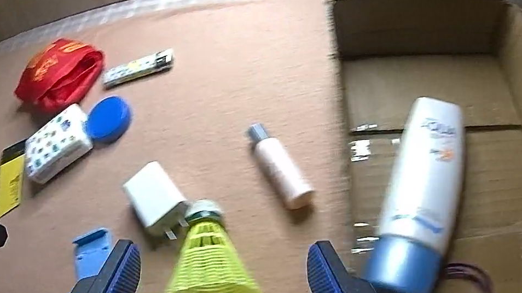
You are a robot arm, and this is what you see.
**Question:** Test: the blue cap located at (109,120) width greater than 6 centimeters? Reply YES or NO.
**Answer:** NO

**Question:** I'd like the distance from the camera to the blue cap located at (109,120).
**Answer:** 29.4 centimeters

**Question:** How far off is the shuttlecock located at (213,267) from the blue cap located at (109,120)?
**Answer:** 18.2 centimeters

